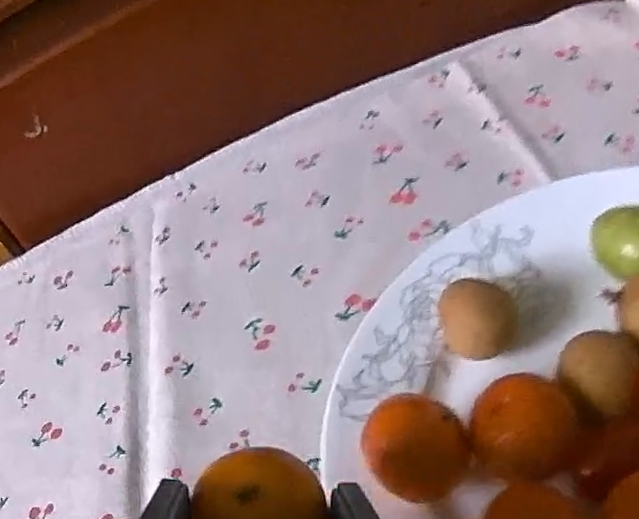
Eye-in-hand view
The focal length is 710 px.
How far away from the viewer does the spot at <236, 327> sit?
30.6 cm
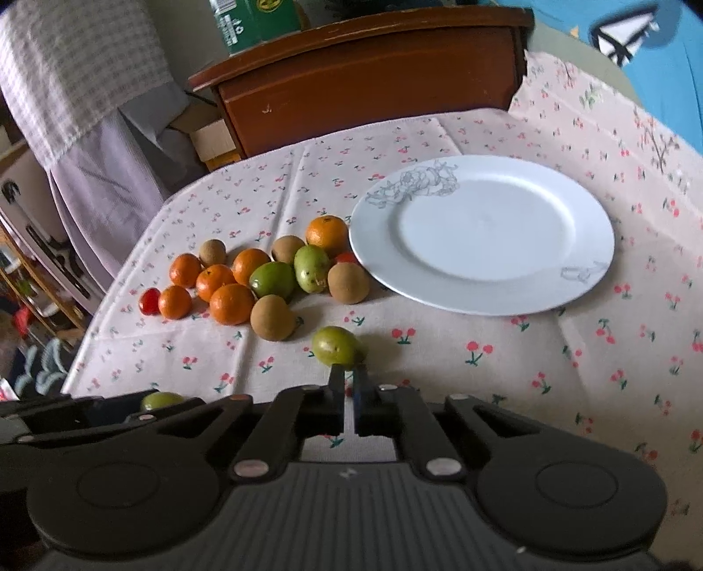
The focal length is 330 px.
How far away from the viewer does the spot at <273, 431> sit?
7.0 cm
